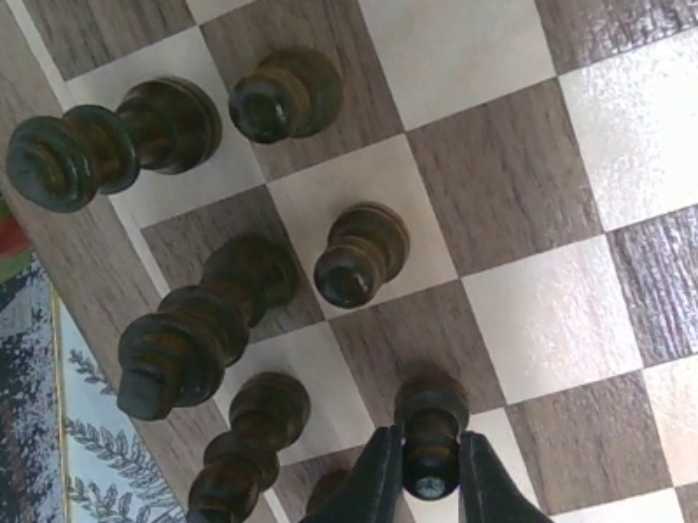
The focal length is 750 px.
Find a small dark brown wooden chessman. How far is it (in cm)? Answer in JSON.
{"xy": [81, 153], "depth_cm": 10.5}
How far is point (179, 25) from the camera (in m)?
0.137
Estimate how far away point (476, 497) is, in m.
0.107
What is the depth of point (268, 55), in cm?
13.8
